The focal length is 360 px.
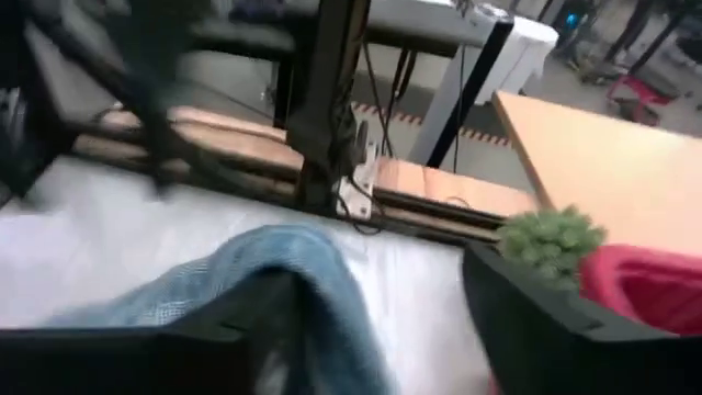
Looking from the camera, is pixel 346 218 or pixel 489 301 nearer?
pixel 489 301

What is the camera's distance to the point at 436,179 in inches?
26.77

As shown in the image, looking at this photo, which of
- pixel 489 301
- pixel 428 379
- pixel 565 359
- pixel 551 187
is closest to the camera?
pixel 565 359

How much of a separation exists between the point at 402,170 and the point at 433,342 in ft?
1.06

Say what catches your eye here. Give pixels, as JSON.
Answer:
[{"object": "shirt", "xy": [292, 258]}]

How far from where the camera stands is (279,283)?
0.07 m

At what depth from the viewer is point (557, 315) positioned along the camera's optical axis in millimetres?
63

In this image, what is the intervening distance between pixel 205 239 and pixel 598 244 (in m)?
0.52

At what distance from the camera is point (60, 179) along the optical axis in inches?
19.91

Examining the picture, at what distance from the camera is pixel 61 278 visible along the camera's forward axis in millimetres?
411

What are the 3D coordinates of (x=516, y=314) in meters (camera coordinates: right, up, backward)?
(0.034, -0.024, -0.073)

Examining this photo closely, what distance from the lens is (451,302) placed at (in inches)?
20.30

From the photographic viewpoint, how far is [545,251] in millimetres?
451

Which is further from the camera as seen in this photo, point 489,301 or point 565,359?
point 489,301

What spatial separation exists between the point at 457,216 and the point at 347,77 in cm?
32.6

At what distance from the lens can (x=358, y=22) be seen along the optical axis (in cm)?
35.9

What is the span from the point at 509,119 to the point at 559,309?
100.5cm

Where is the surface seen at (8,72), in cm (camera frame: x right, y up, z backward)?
(-38.0, 13.9, -38.9)
